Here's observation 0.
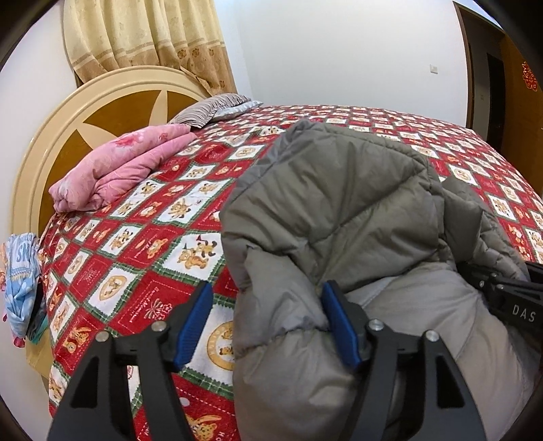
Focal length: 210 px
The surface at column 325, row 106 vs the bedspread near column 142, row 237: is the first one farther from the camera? yep
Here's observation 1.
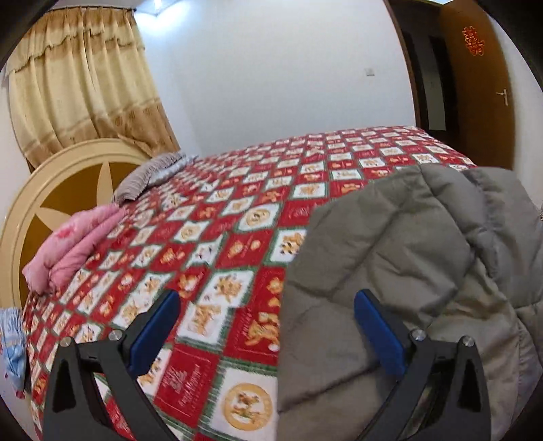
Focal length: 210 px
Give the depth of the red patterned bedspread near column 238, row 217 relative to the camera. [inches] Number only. 19.6
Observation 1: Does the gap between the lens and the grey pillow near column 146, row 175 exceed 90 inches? nope
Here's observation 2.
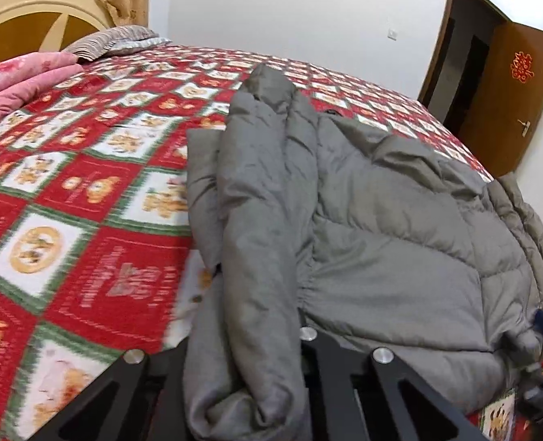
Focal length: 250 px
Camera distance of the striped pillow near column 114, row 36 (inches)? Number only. 32.3
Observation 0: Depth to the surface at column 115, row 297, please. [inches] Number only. 8.4
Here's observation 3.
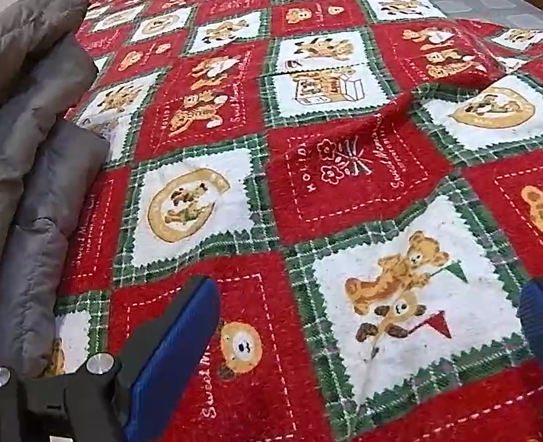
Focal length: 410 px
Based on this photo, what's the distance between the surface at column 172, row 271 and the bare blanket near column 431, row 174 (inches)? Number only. 5.5
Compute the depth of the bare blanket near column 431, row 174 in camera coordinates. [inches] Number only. 7.5
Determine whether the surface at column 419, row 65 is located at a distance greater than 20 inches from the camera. nope
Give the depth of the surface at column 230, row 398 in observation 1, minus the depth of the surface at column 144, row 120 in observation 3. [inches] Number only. -5.6
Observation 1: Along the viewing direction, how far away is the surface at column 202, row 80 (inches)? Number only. 72.4
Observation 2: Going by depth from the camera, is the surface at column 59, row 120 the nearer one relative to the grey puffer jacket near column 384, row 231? nope
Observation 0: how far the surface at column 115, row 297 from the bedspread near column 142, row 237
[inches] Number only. 4.9
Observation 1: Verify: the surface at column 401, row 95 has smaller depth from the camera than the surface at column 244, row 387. nope
